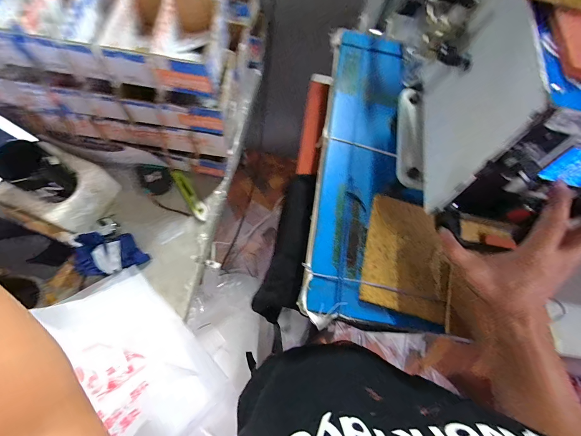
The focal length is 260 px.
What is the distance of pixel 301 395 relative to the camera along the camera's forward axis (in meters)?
0.307

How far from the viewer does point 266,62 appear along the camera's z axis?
36.89 inches

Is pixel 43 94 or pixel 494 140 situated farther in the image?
pixel 43 94

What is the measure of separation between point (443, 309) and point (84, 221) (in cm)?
76.3

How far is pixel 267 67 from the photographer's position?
95.2 centimetres

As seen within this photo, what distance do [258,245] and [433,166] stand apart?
3.884 feet

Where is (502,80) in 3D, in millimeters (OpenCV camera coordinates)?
(209, -135, 258)

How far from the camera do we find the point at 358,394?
0.299 meters

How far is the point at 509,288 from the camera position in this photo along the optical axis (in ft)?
0.994

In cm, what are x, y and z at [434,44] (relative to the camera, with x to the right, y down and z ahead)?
(18.9, -22.7, 34.3)

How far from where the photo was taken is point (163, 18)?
451 mm

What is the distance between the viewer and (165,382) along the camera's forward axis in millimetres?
520

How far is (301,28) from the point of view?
2.771 ft

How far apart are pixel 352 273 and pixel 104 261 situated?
510mm

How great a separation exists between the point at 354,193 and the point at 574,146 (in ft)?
0.887

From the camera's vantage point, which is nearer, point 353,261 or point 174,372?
point 353,261

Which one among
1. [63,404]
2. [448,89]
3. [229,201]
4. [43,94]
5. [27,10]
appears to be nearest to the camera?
[63,404]

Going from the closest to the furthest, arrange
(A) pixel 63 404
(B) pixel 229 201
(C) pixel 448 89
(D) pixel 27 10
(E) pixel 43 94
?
(A) pixel 63 404 → (C) pixel 448 89 → (D) pixel 27 10 → (E) pixel 43 94 → (B) pixel 229 201

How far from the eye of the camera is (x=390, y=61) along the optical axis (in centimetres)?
56.8

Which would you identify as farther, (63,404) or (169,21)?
(169,21)

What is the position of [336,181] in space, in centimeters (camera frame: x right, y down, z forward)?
(8.3, -6.7, 47.8)

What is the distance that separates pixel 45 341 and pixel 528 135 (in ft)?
1.636

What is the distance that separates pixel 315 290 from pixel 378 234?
14.3 cm
